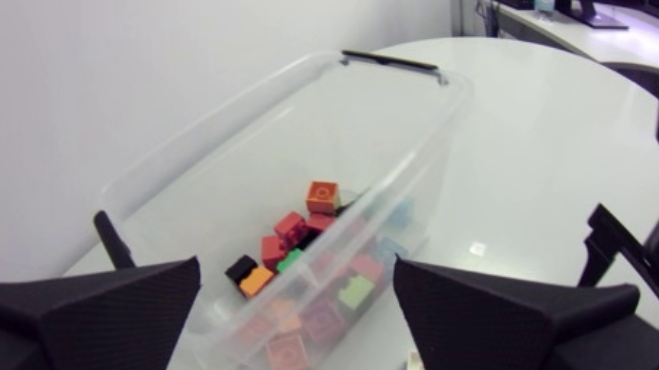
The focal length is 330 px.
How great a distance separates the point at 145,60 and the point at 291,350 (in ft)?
1.488

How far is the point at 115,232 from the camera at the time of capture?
0.174 metres

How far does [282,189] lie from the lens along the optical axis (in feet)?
1.172

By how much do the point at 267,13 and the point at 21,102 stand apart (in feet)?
1.528

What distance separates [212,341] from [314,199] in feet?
0.844

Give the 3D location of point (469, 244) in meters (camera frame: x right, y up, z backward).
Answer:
(0.157, -0.066, -0.340)

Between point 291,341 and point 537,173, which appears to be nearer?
point 291,341

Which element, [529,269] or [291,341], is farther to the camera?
[529,269]

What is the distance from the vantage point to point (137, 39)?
398mm

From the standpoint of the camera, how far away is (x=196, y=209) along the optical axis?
284 millimetres

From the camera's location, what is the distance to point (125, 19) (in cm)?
37.1

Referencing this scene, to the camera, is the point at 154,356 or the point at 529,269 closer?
the point at 154,356

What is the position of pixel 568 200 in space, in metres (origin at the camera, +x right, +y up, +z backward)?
(0.317, -0.022, -0.351)

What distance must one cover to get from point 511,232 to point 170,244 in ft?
1.187

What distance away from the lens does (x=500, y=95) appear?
0.557 meters

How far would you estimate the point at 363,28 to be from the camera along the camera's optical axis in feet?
2.646

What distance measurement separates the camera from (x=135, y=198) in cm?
23.7
